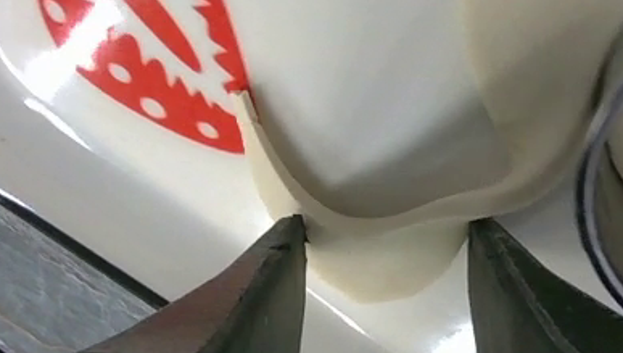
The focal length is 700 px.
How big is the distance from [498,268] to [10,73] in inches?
5.13

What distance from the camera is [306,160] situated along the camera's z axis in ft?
0.512

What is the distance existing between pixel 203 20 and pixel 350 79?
0.110 ft

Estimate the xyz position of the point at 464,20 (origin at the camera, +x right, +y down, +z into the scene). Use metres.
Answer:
(0.028, -0.029, 0.125)

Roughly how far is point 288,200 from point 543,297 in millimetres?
72

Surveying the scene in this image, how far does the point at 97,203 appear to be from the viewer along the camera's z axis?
0.631 ft

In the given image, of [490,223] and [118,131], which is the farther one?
[118,131]

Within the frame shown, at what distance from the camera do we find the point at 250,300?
98 mm

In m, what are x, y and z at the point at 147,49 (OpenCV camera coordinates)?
(-0.036, -0.028, 0.158)

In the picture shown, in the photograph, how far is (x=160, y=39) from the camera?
155 millimetres

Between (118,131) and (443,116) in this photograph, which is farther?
(118,131)

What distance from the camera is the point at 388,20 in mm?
131

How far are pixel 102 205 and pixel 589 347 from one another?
0.144 meters

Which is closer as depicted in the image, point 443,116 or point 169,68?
point 443,116

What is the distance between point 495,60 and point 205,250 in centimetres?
9.5

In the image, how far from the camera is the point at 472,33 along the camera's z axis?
0.413ft

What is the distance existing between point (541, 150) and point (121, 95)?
97mm

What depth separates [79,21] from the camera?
16.1 centimetres

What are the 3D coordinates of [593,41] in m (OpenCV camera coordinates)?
(0.050, -0.024, 0.117)

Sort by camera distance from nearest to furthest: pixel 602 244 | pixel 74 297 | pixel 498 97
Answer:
pixel 602 244 < pixel 498 97 < pixel 74 297

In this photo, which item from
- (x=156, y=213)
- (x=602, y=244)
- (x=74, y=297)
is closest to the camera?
(x=602, y=244)

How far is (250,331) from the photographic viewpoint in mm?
91

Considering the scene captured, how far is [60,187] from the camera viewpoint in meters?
0.194
